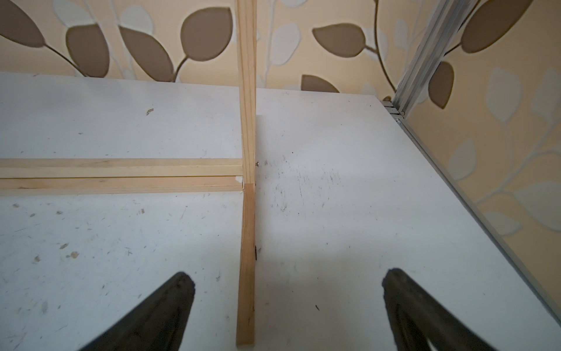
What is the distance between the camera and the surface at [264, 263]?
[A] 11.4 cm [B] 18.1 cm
B
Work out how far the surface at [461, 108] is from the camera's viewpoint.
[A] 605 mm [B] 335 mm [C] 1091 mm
B
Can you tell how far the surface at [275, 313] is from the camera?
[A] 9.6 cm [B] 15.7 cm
B
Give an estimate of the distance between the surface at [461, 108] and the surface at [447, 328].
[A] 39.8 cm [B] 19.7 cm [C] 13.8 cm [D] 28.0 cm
A
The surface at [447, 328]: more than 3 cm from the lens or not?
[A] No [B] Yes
B
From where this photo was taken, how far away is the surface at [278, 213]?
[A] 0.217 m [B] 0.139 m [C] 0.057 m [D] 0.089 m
A
